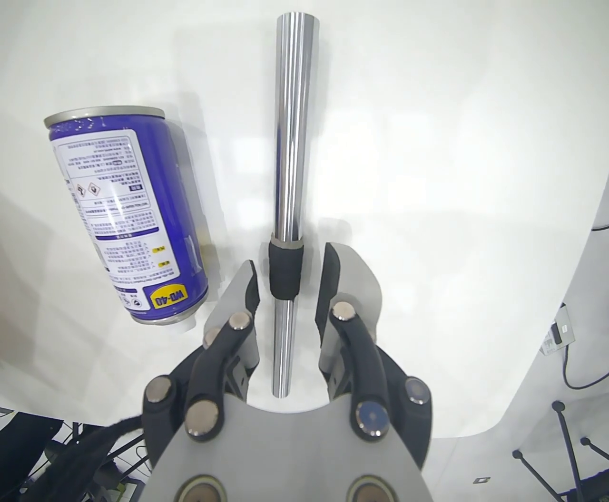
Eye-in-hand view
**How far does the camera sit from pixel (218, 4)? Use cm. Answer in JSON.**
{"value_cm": 8.7}

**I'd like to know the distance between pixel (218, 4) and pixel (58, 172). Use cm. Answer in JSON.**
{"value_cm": 13.0}

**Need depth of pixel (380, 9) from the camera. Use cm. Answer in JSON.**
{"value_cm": 8.3}

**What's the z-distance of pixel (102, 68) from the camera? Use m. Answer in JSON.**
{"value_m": 0.100}

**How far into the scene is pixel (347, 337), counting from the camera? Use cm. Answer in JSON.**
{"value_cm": 7.3}

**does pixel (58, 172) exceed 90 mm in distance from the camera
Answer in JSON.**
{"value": true}

